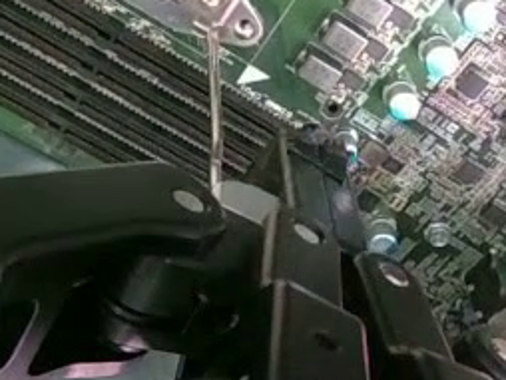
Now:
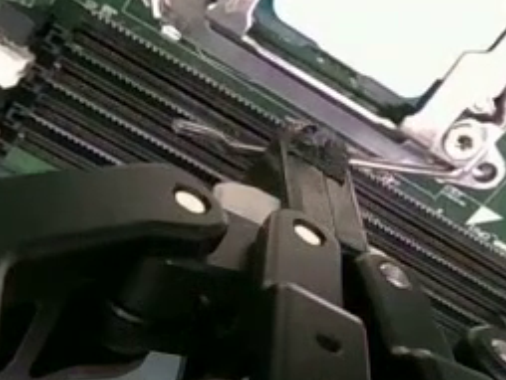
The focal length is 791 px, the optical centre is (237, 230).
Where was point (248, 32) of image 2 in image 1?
out of view
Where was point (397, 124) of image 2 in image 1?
out of view
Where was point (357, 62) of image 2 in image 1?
out of view
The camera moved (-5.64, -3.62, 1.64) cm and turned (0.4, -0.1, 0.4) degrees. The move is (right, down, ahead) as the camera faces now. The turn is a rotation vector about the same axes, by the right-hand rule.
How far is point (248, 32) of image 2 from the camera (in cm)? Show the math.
Same point in image 1: out of view, so can't triangulate
Depth by eye ~ 16.5 cm
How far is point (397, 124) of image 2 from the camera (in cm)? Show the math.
Same point in image 1: out of view, so can't triangulate
Depth by eye ~ 17.4 cm
